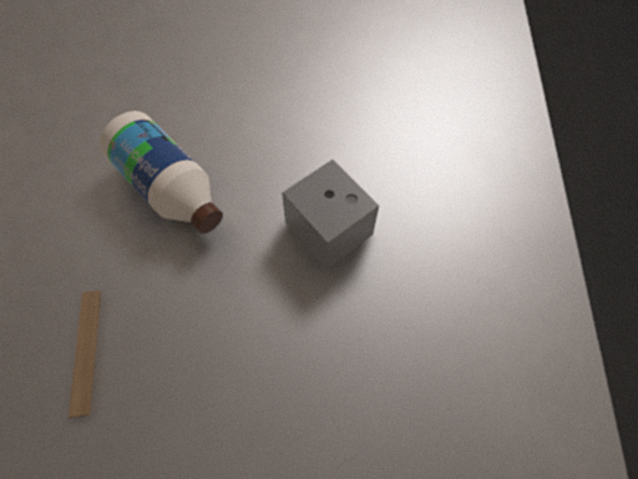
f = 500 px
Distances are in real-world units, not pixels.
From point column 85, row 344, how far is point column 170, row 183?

168mm

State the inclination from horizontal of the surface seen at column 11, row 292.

0°

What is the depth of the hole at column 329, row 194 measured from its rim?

6mm

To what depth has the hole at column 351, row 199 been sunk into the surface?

4mm

